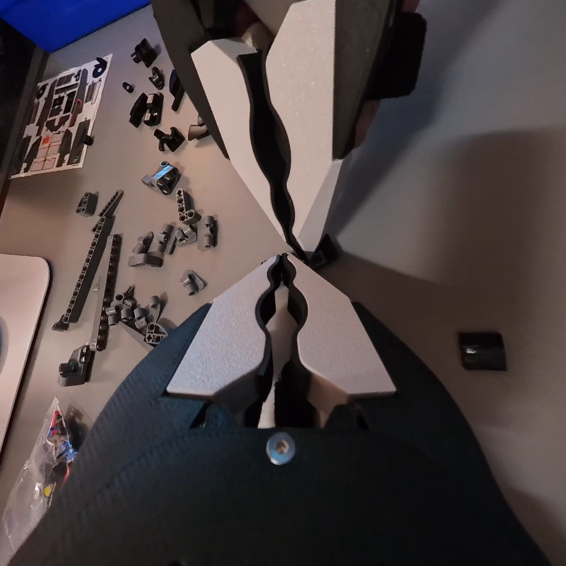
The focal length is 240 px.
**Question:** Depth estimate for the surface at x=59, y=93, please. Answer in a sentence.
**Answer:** The camera is 31.5 centimeters from the surface at x=59, y=93.

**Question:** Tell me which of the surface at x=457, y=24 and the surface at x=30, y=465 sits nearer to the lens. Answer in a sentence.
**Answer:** The surface at x=457, y=24 is in front.

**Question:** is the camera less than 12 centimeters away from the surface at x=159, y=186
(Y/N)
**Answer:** N.

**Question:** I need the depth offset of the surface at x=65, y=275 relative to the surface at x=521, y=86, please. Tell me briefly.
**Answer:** Something like 11.1 centimeters.

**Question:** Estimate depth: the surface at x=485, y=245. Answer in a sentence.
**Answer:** Its depth is about 12.2 centimeters.

